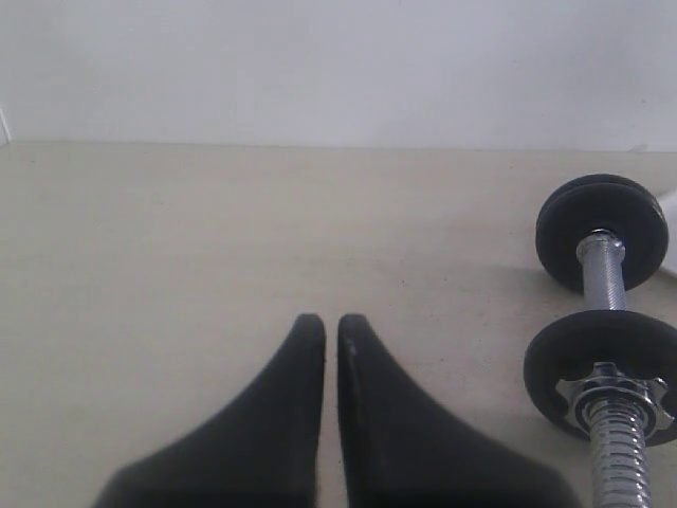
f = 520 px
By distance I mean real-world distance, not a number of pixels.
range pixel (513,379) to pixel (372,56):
16.0 inches
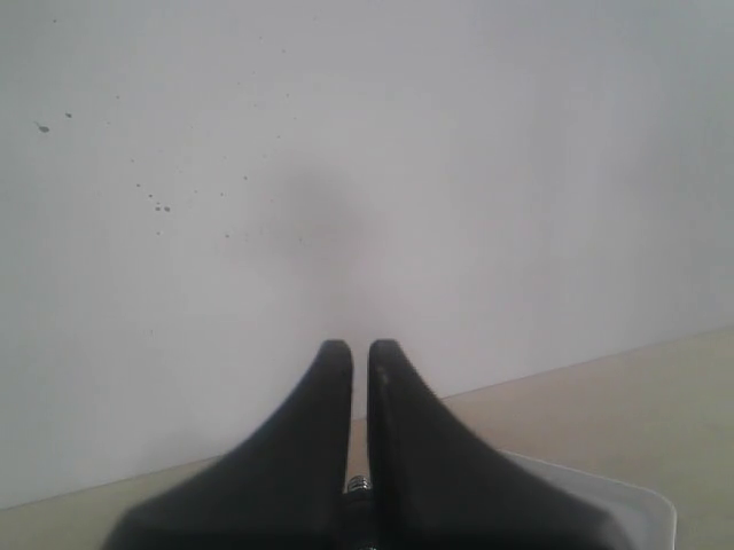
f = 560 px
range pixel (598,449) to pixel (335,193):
16.7 inches
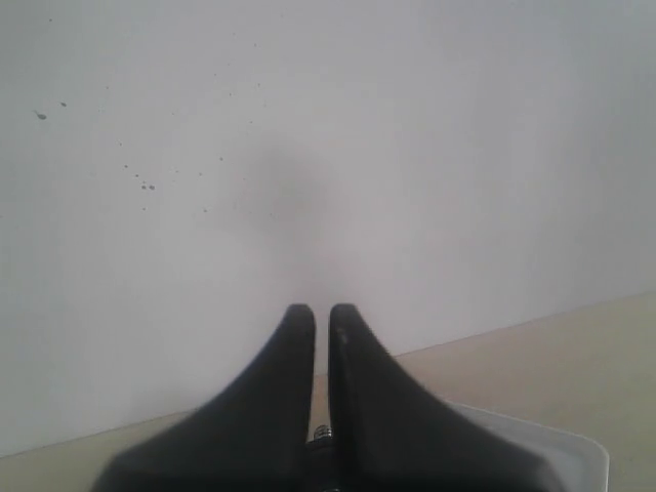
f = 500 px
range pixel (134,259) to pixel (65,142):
6.2 inches
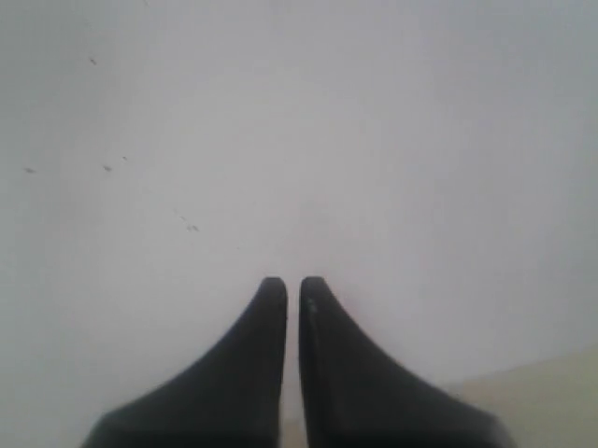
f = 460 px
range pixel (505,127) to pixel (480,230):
6.7 inches
